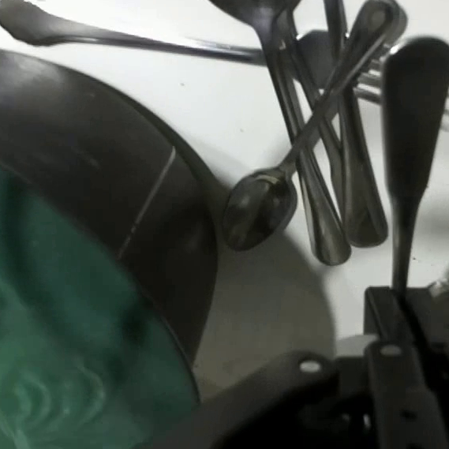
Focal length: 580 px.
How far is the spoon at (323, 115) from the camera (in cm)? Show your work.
Actual size: about 13.0 cm
Edge pixels: (231, 246), (399, 8)
Size in pixels = sqrt((399 - 231)^2 + (246 - 8)^2) = 291 px
Distance = focal length * actual size / size in pixels = 580 * 13.0 / 291 = 25.9 cm
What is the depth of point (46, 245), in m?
0.15
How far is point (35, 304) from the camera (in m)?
0.16
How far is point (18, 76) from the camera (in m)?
0.21
